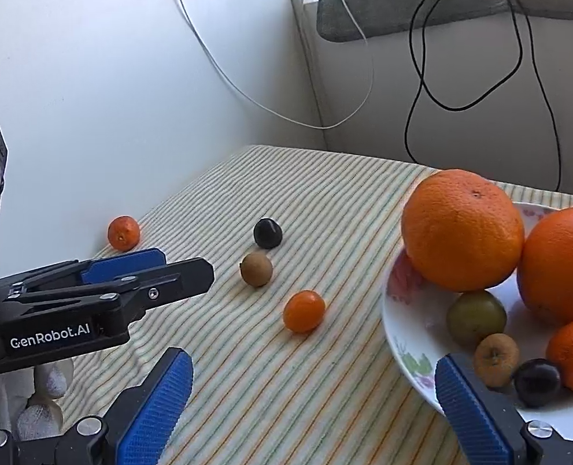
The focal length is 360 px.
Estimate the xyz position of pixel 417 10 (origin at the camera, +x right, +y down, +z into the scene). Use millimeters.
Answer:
(168, -302, 385)

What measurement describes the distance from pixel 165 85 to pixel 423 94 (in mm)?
353

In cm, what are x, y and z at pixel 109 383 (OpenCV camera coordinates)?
(-13.0, 10.5, 21.7)

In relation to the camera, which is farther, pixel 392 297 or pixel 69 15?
pixel 69 15

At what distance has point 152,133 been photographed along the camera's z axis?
406 mm

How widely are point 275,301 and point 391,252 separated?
9.3 cm

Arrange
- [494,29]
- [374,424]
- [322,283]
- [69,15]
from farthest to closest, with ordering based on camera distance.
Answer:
[494,29], [69,15], [322,283], [374,424]

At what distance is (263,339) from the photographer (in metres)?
0.219

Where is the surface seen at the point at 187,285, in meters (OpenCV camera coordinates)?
(-0.049, 0.026, 0.169)

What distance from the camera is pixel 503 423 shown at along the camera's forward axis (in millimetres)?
64

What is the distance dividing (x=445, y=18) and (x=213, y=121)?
34.5cm

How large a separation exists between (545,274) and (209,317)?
8.57 inches

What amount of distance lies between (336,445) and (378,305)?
0.316ft

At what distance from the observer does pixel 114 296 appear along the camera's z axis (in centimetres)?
12.5

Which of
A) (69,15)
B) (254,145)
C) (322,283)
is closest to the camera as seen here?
(322,283)

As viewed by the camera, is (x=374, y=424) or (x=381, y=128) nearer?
(x=374, y=424)

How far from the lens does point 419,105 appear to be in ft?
1.576

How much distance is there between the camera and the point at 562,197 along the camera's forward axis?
24.5 cm

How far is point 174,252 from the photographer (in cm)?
33.2

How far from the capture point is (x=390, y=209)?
0.961ft

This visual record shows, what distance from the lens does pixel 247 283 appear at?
271mm

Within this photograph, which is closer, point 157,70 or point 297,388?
point 297,388

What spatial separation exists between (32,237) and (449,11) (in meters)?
0.567
